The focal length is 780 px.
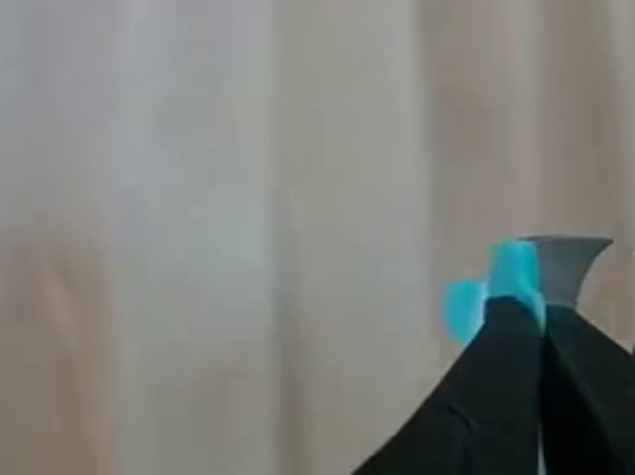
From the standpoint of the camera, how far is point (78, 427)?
218 mm

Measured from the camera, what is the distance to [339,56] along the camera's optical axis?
0.243 metres

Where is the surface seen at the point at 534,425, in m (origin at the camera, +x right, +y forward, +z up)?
(0.020, 0.070, -0.017)

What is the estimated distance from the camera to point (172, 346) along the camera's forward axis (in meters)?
0.225

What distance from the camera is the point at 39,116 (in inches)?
8.82

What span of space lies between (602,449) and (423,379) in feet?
0.566

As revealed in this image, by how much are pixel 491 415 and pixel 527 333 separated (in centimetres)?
2.3

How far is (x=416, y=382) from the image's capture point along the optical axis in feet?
0.779

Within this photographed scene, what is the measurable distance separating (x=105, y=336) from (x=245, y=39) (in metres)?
0.093

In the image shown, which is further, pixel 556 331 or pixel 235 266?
pixel 235 266

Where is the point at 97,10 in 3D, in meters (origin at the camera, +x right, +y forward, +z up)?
(-0.060, 0.230, 0.064)

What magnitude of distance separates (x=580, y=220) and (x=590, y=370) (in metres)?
0.186

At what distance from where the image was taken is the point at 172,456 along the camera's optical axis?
222 mm

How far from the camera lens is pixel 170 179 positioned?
0.229 m

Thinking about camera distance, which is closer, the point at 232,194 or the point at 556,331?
the point at 556,331

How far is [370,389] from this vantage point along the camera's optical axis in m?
0.234

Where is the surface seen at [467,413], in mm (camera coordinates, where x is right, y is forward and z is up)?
(14, 73, -17)

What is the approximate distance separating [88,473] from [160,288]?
0.050m

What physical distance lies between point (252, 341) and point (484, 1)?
0.442 ft

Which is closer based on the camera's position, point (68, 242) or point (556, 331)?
point (556, 331)

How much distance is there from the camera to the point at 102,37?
9.03 inches
